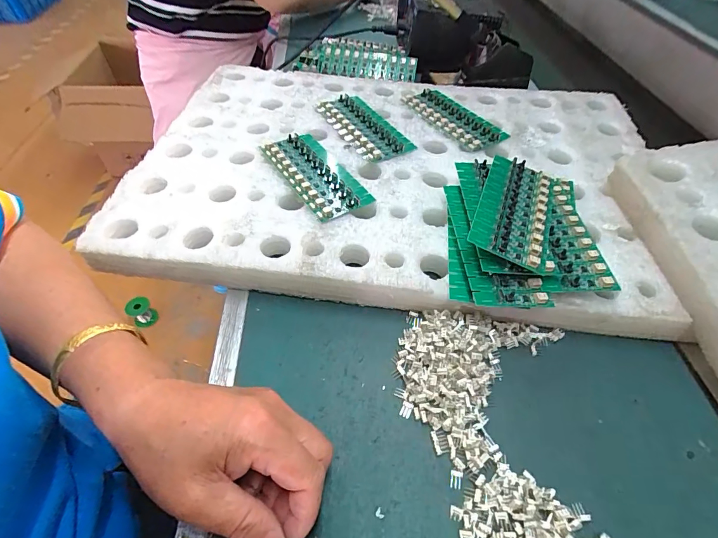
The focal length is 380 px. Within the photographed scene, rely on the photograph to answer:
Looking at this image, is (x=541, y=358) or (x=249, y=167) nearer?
(x=541, y=358)

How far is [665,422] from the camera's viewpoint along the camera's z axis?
279 mm

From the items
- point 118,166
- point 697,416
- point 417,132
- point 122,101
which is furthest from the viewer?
point 118,166

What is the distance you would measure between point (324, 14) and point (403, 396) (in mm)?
773

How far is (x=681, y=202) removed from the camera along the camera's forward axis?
12.85 inches

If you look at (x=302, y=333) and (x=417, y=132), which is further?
(x=417, y=132)

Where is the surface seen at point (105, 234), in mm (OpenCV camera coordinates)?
(-224, -31, 336)

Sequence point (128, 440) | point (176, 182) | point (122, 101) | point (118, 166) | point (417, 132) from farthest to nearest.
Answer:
point (118, 166) > point (122, 101) > point (417, 132) > point (176, 182) > point (128, 440)

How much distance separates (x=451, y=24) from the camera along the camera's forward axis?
1.921ft

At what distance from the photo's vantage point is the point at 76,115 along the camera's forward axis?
133.9cm

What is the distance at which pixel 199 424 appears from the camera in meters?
0.200

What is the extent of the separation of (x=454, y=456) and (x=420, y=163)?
0.297 meters

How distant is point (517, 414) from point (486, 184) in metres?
0.198

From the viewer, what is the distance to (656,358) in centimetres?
31.1

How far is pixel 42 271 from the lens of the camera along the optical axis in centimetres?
26.3

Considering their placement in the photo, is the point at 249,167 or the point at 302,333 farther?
the point at 249,167

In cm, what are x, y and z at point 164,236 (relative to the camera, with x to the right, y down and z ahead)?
(-17.1, -2.9, 33.6)

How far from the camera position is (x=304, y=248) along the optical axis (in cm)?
33.2

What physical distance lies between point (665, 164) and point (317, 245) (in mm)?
335

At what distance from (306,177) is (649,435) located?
358 mm

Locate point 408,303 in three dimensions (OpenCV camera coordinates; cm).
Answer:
(4.3, 3.0, 32.4)

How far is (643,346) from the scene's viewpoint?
316 mm

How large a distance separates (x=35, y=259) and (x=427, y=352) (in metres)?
0.292
